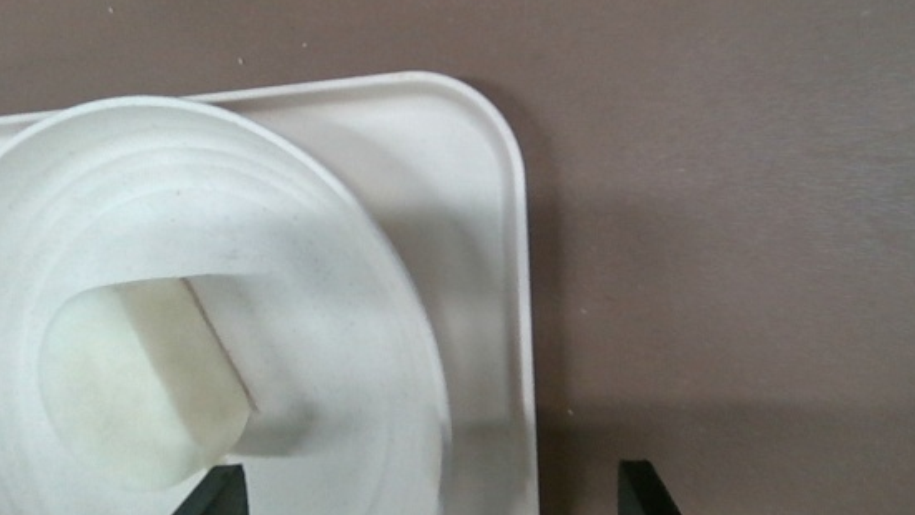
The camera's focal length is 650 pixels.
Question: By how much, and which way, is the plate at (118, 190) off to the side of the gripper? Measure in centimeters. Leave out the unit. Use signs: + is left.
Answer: 11.5

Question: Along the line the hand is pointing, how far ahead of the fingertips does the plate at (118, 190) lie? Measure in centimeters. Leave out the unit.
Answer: 7.2

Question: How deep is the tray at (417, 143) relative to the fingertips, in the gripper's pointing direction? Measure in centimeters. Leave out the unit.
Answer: 4.6

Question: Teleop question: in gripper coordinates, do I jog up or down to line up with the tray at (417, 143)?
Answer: up

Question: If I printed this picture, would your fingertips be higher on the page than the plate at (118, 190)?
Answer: Nope

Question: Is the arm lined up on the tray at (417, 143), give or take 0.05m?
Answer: Nope

